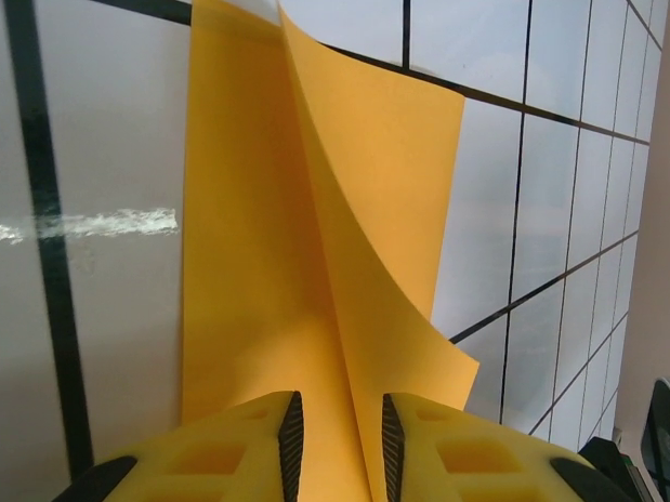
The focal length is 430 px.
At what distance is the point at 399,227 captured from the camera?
0.458ft

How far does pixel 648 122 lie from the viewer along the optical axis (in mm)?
466

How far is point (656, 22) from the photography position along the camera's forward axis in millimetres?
424

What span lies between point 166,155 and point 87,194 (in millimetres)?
16

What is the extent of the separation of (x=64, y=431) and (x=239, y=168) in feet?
0.196

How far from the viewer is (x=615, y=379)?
51.4 centimetres

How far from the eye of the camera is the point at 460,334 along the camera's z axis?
0.184 m

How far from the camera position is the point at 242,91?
92mm

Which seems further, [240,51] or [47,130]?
[240,51]

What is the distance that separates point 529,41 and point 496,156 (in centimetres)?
6.2

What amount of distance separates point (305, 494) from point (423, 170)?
0.108m

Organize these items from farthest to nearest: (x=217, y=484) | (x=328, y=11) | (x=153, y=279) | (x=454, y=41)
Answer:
(x=454, y=41), (x=328, y=11), (x=153, y=279), (x=217, y=484)

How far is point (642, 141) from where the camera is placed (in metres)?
0.451

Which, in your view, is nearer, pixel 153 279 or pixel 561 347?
pixel 153 279

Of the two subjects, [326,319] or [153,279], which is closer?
[153,279]

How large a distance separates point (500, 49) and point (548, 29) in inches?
2.38

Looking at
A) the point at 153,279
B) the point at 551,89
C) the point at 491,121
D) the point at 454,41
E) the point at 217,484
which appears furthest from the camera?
the point at 551,89

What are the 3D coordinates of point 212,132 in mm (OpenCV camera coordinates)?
(-25, -24, 88)

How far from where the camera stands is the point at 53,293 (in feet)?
0.231

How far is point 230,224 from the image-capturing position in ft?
0.307

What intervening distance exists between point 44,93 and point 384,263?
0.096 meters

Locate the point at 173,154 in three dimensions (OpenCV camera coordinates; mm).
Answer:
(-31, -19, 83)

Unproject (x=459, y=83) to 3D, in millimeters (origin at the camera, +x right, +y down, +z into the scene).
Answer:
(46, -62, 158)
